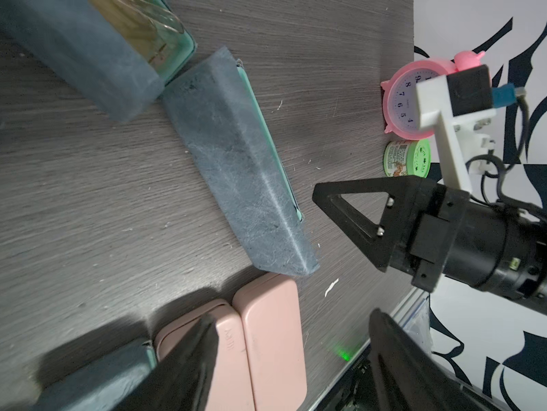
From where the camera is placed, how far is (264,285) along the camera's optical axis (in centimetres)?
24.0

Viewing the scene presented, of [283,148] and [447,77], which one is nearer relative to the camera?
[447,77]

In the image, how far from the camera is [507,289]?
139 millimetres

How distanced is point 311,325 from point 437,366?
0.963 feet

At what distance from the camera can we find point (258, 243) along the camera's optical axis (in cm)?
20.4

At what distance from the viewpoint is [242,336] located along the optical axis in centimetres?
22.0

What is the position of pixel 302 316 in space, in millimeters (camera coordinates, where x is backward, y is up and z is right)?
(-314, -141, 41)

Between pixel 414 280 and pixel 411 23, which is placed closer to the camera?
pixel 414 280

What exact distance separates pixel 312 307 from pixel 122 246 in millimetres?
245

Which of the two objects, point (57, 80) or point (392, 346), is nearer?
point (392, 346)

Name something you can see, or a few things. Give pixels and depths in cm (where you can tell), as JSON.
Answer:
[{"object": "small green tin", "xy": [408, 158], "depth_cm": 35.0}, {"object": "pink clock", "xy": [411, 103]}]

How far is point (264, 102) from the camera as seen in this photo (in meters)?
0.238

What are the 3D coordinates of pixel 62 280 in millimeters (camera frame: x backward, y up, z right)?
(-165, -47, -141)

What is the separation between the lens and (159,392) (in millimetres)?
66

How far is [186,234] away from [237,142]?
0.099 metres

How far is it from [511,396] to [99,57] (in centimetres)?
86.1

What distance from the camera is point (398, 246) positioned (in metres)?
0.151

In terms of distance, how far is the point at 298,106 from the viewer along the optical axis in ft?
0.871
